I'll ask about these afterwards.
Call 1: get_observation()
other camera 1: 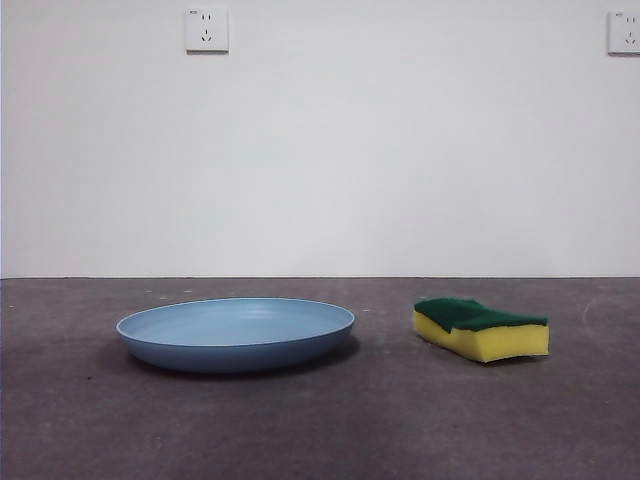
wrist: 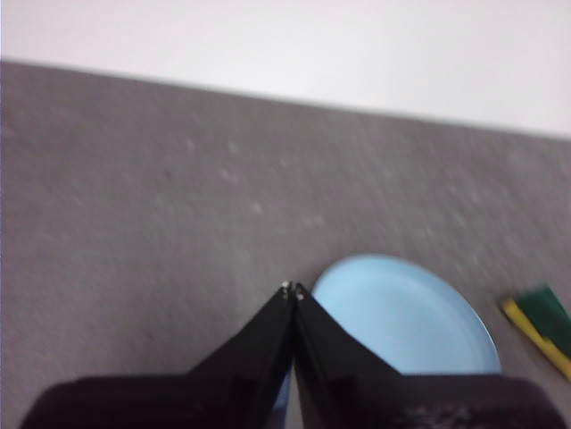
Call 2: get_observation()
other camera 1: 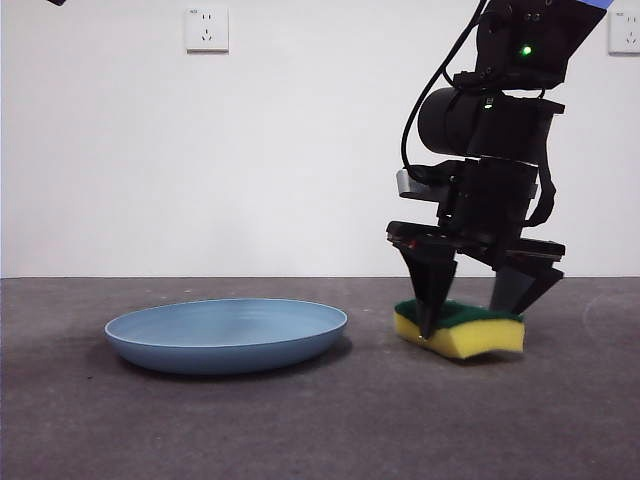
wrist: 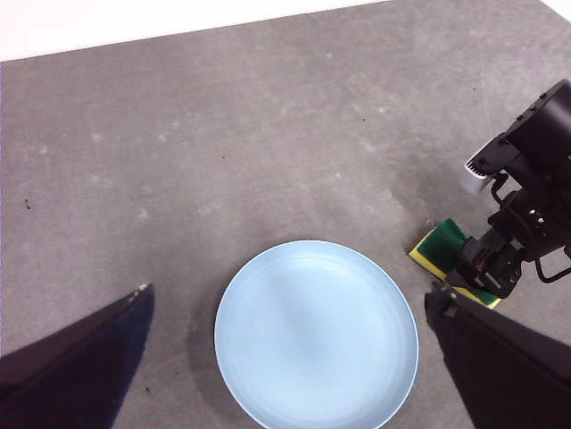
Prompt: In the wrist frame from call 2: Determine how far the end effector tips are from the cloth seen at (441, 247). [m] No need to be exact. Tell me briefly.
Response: About 0.38 metres from the cloth seen at (441, 247).

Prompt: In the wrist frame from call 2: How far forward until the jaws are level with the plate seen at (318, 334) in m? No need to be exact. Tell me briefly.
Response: 0.24 metres forward.

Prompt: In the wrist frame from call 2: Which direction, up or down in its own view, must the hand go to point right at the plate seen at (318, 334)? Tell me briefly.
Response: Looks like down.

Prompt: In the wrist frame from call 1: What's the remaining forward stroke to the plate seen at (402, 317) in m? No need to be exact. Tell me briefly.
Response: Approximately 0.27 metres.

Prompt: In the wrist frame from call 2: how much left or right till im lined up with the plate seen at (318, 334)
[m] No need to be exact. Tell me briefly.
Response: For the plate seen at (318, 334): 0.03 metres to the right.

